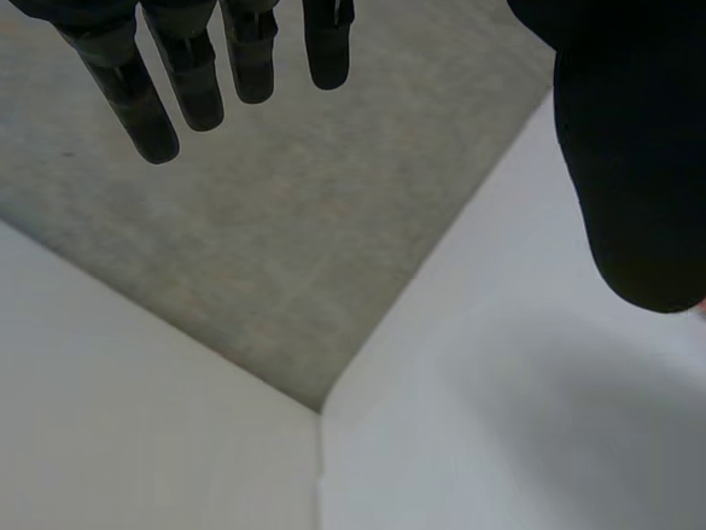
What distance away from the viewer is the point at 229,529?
0.40 metres

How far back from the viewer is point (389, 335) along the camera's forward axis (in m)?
0.62

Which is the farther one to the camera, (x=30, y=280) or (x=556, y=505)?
(x=30, y=280)

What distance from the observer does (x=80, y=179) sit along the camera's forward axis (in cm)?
60.5

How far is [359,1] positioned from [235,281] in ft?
1.30

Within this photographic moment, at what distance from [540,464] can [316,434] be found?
1.321 feet

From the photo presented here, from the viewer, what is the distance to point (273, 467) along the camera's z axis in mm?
513

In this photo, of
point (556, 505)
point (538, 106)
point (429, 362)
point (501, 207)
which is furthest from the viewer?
point (538, 106)

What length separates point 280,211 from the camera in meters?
0.64

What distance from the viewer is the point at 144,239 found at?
0.63m

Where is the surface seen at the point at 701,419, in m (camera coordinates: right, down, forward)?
(0.155, 0.069, 0.213)

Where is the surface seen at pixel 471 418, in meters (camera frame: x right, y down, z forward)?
(0.088, 0.115, 0.356)

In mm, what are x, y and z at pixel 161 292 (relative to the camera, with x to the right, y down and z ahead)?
(-265, 38, 648)

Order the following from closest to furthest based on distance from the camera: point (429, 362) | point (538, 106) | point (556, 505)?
point (556, 505) → point (429, 362) → point (538, 106)

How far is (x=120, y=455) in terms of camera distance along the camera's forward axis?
15.81 inches

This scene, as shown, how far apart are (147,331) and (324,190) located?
0.29m

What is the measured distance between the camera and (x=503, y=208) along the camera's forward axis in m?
0.53

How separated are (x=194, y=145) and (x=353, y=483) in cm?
44.7

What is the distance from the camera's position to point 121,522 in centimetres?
34.7

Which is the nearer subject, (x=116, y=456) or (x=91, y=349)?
(x=116, y=456)

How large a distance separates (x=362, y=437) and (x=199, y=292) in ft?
1.00

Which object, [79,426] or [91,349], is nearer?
[79,426]

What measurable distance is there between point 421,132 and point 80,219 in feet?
1.54
